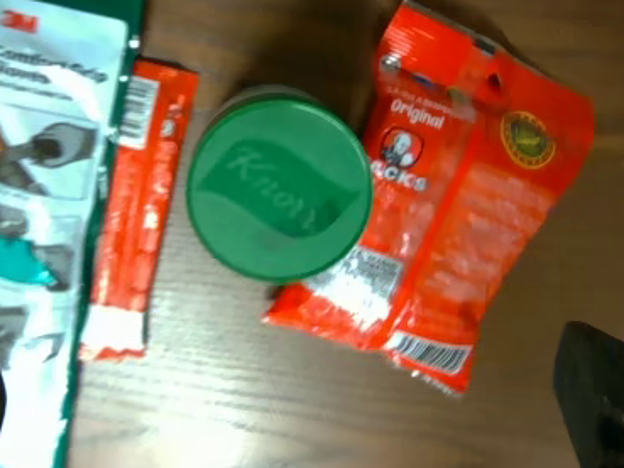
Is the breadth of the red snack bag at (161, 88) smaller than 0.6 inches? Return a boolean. false
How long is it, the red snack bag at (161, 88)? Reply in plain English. Judging from the image, the red snack bag at (161, 88) is about 6.0 inches long.
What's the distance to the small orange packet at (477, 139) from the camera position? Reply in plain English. The small orange packet at (477, 139) sits 9.4 inches from the camera.
